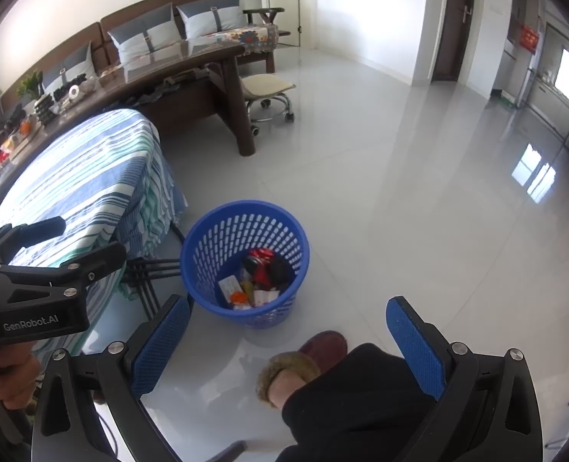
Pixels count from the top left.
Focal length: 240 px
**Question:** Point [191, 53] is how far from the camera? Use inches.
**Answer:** roughly 23.9 in

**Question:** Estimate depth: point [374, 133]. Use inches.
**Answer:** roughly 42.7 in

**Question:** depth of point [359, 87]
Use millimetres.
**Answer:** roughly 1452 mm

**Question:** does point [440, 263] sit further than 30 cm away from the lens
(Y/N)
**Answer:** Y

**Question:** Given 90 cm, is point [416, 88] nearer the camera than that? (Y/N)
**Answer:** N

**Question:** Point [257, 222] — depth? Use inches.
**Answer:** roughly 21.4 in

